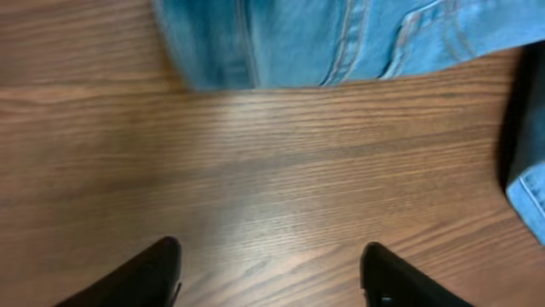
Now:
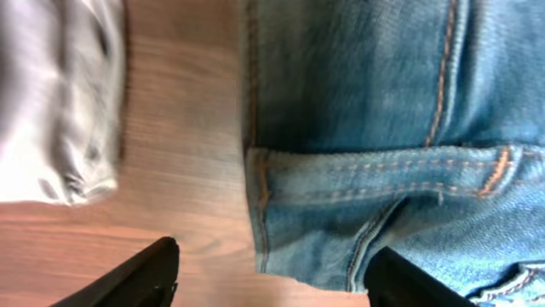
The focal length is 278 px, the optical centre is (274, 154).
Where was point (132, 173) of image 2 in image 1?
out of view
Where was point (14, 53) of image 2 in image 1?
out of view
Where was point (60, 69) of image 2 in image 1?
out of view
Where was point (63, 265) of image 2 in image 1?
out of view
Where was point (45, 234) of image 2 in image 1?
out of view
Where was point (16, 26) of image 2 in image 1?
out of view
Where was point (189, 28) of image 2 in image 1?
out of view
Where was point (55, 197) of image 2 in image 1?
out of view
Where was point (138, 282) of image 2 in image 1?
on the gripper
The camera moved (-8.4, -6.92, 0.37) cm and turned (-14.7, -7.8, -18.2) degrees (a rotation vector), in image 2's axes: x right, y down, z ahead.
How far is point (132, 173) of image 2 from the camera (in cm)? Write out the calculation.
In image 1: out of view, so can't triangulate
Depth by eye ≈ 21.5 cm
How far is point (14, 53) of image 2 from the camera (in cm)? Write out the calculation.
In image 1: out of view, so can't triangulate
Depth by eye ≈ 12.6 cm
